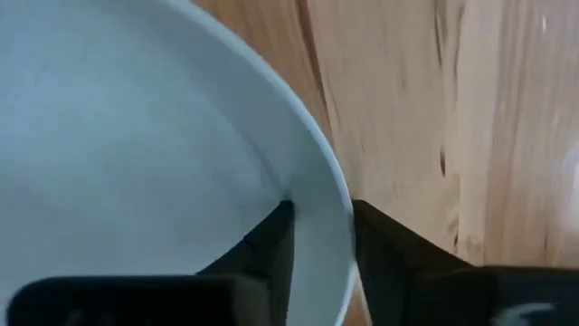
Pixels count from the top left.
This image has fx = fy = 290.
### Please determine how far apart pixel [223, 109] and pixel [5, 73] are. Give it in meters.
Approximately 0.059 m.

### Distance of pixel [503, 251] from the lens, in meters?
Roughly 0.121 m.

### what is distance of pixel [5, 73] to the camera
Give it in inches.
Estimated at 3.2 in.

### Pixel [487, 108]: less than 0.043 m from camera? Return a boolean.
false

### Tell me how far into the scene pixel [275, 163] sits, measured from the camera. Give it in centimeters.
Somewhere near 9.8 cm.

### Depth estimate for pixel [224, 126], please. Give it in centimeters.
It's roughly 9.3 cm from the lens.

